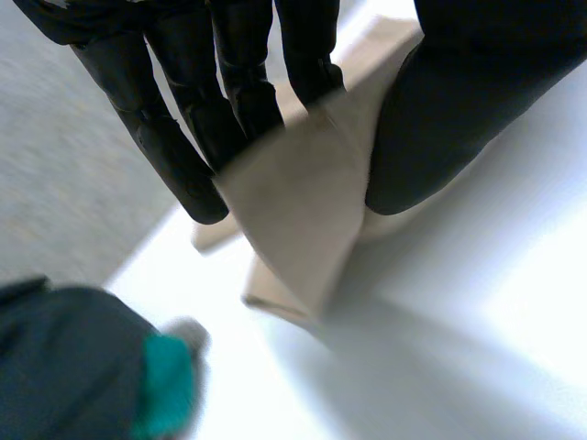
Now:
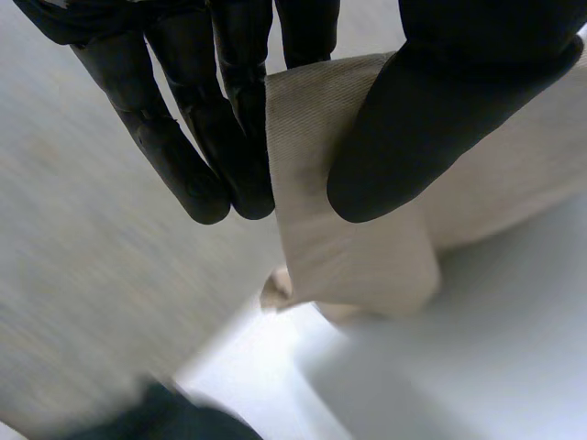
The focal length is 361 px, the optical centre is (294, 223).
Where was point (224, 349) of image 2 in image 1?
[127, 278]
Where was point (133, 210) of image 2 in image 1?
[2, 139]
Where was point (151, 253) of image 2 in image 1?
[33, 187]
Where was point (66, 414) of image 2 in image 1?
out of view
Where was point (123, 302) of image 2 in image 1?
[6, 241]
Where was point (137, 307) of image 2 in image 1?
[24, 246]
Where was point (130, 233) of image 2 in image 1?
[3, 165]
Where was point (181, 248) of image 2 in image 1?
[68, 181]
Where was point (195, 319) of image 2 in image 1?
[95, 254]
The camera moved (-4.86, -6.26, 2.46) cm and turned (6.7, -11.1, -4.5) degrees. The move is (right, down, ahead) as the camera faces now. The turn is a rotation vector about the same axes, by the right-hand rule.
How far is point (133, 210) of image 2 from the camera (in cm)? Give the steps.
Same point in image 1: (2, 139)
Lens distortion: small
Without the rotation = (2, 139) rotated by (-6.7, 11.1, 4.5) degrees = (112, 173)
Shift in y = 173 - 210 = -37 px
Pixels from centre = 173 - 223 = -50 px
Depth = (focal length * move down - pixels from centre * move ahead) / shift = (361 * (-6.26) - (-50) * 2.46) / (-37) = (-2259.86 - (-123)) / (-37) = -2136.86 / (-37) = 57.8 cm
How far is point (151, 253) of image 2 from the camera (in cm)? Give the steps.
Same point in image 1: (33, 187)
Lens distortion: small
Without the rotation = (33, 187) rotated by (-6.7, 11.1, 4.5) degrees = (130, 215)
Shift in y = 215 - 253 = -38 px
Pixels from centre = 215 - 223 = -8 px
Depth = (focal length * move down - pixels from centre * move ahead) / shift = (361 * (-6.26) - (-8) * 2.46) / (-38) = (-2259.86 - (-19.68)) / (-38) = -2240.18 / (-38) = 59.0 cm
